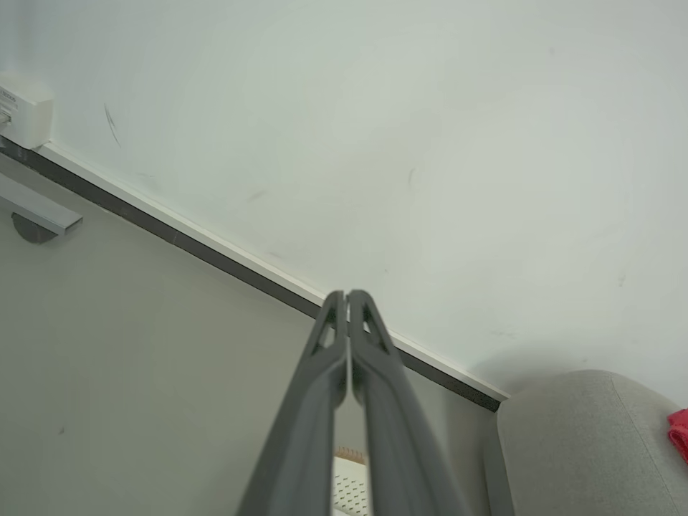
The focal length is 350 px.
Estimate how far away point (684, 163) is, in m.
0.491
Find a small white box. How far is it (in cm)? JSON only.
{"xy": [17, 110], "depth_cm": 53.9}
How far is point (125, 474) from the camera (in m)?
0.420
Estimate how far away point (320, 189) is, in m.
0.600
